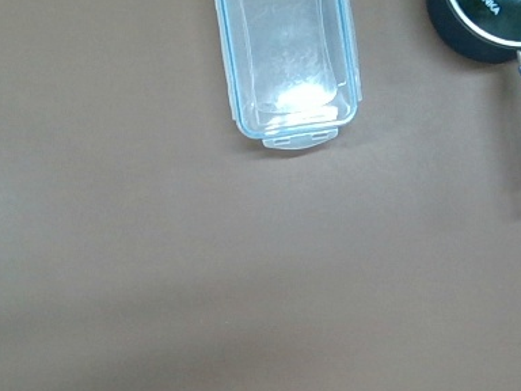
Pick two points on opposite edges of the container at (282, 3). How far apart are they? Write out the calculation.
Physical size ≈ 14.2 cm
Edges: (223, 51), (353, 32)
Size in pixels = sqrt((353 - 223)^2 + (51 - 32)^2) = 131 px
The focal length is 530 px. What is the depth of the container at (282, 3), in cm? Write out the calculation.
Depth = focal length * physical size / size in pixels = 530 * 14.2 / 131 = 57.5 cm
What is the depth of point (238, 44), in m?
0.575
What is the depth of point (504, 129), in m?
0.622
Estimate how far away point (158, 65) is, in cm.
61.8
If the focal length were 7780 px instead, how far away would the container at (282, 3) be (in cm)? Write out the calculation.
Depth = focal length * physical size / size in pixels = 7780 * 14.2 / 131 = 843.3 cm
